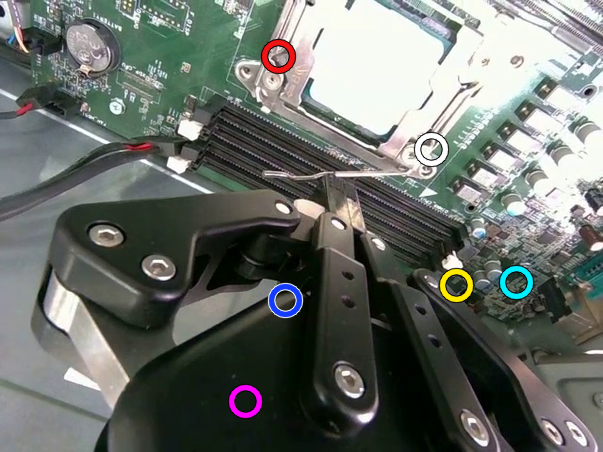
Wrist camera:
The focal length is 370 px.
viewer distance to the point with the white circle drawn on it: 165 mm
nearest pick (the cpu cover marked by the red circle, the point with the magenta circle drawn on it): the point with the magenta circle drawn on it
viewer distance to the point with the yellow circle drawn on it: 219 mm
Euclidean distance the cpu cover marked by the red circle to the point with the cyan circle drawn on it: 176 mm
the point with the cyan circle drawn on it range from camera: 210 mm
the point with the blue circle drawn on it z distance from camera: 86 mm
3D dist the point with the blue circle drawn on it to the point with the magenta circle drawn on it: 29 mm
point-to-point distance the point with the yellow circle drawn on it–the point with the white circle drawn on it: 95 mm
